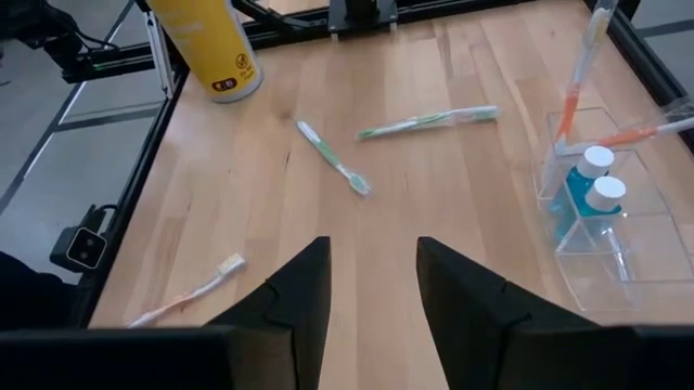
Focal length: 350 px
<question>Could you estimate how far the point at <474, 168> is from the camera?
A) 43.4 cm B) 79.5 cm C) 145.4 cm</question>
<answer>A) 43.4 cm</answer>
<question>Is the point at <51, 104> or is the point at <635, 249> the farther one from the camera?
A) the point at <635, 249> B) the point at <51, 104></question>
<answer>B) the point at <51, 104></answer>
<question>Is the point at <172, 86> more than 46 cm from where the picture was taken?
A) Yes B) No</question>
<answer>A) Yes</answer>
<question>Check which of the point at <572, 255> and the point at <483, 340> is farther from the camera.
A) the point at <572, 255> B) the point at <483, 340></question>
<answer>A) the point at <572, 255></answer>
